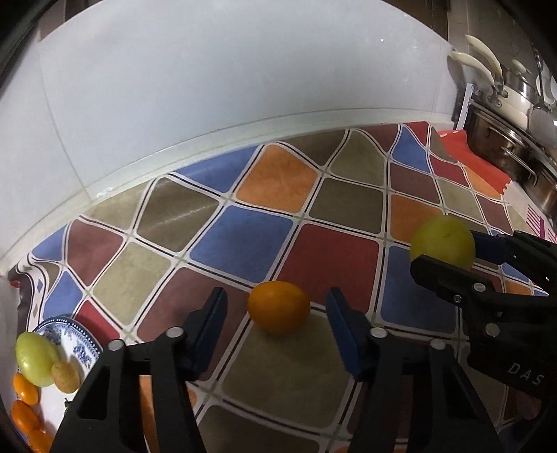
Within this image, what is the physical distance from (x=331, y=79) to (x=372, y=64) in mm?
78

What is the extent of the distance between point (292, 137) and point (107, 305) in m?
0.24

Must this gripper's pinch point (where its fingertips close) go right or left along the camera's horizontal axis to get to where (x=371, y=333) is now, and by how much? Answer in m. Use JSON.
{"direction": "right", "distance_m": 0.038}

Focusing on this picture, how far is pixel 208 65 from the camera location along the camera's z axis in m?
0.14

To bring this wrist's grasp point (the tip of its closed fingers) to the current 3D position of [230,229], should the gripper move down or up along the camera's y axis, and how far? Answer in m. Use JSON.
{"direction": "up", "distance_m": 0.042}

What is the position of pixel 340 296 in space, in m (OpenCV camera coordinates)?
(0.032, 0.030, 0.099)

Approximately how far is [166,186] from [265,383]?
17.6 centimetres

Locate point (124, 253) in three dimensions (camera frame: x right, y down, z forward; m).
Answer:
(-0.148, 0.016, 0.170)

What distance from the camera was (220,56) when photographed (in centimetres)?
13.8

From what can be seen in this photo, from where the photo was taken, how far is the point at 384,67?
0.20 metres

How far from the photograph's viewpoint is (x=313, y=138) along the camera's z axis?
21.1cm

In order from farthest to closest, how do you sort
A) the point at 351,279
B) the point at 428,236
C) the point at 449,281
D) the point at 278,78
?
the point at 278,78 → the point at 351,279 → the point at 428,236 → the point at 449,281

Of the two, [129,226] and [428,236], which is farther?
[129,226]

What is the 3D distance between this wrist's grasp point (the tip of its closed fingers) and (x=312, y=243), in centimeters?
5.6

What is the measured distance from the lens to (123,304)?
0.444 feet

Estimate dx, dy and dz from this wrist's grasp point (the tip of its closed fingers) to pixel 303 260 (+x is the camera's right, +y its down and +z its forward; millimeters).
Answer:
(21, -17, 28)

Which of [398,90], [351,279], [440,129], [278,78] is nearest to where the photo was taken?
[351,279]

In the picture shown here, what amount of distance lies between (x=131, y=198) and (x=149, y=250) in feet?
0.17

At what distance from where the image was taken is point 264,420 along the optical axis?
3.38 inches

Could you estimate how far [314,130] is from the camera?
8.55 inches

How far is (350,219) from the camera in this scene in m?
0.18

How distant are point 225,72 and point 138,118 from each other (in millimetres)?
91

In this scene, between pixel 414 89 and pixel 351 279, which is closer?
pixel 351 279

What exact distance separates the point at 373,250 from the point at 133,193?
8.57 inches

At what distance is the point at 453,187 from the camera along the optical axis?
217 millimetres

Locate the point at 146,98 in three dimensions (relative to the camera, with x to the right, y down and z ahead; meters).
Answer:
(-0.116, -0.124, 0.136)
